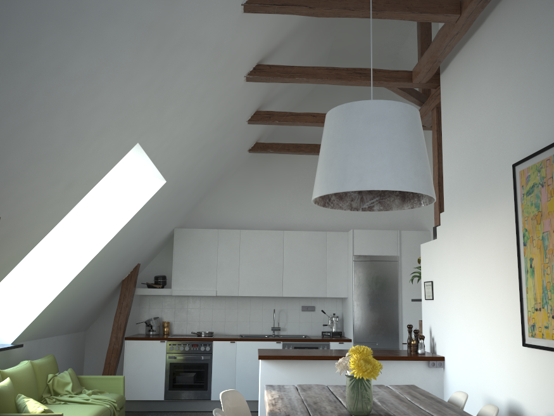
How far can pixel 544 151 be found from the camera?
3290mm

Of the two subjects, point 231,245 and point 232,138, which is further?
point 231,245

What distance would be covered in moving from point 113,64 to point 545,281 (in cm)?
279

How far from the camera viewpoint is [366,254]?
24.5ft

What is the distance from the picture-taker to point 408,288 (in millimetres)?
7437

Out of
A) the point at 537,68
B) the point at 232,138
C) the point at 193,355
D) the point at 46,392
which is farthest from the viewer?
the point at 193,355

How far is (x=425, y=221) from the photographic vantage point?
7.83 metres

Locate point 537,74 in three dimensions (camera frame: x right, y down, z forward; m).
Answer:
(1.62, -0.83, 3.46)

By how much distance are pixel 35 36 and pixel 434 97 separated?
4027 millimetres

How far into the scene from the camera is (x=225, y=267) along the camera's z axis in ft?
25.2

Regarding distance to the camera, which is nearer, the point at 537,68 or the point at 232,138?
the point at 537,68

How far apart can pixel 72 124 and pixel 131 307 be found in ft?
15.2

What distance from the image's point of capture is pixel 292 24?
17.7 ft

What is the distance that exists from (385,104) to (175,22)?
1.41 meters

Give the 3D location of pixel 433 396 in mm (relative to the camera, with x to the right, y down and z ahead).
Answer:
(1029, 1239, 3653)

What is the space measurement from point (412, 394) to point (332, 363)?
135 cm

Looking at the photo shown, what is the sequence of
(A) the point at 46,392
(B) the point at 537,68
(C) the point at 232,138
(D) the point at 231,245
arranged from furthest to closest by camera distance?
(D) the point at 231,245, (C) the point at 232,138, (A) the point at 46,392, (B) the point at 537,68

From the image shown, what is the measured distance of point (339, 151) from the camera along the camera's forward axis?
299 cm

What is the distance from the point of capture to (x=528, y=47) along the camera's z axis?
11.8 feet

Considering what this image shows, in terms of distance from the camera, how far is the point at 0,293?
18.2 feet

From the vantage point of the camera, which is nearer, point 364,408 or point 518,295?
point 364,408

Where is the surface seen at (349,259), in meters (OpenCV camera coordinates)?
(0.99, 0.69, 7.62)

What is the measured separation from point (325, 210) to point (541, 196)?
16.7ft
